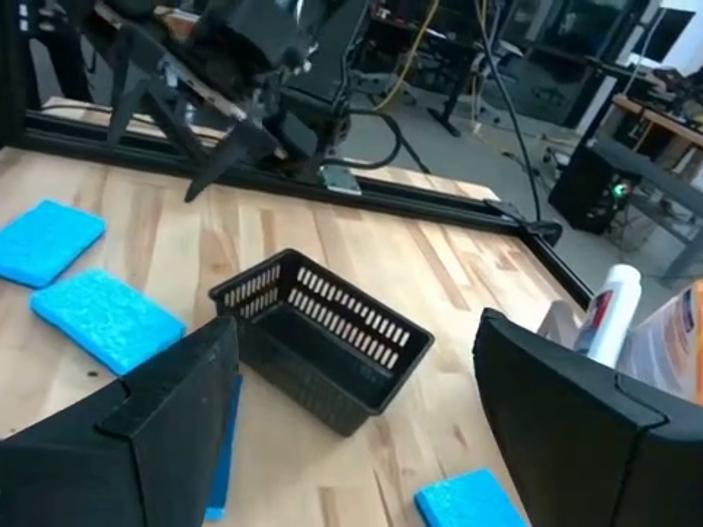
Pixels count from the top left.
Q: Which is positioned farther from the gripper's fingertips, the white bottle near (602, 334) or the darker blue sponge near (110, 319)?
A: the white bottle
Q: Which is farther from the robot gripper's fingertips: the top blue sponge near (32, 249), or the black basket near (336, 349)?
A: the top blue sponge
